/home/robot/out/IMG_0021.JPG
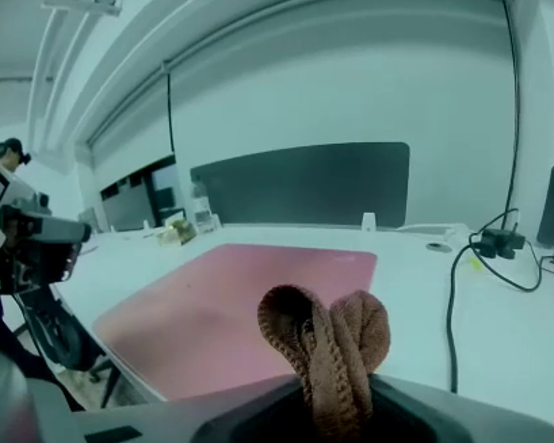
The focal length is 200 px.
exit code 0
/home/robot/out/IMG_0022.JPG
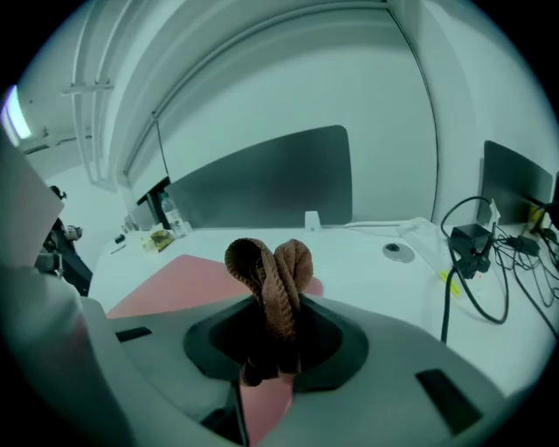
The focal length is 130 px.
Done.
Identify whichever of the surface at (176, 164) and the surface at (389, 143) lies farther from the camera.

surface at (176, 164)

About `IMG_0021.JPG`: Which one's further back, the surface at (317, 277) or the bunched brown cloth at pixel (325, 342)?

surface at (317, 277)

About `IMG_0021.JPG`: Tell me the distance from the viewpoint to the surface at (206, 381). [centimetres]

17.9

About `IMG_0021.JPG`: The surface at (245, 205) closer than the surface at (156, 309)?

No

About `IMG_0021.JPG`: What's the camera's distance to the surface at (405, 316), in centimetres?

20.7

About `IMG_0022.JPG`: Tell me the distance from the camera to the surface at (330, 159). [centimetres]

27.2

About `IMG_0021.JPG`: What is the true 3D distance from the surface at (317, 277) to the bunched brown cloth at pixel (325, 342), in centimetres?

28.8

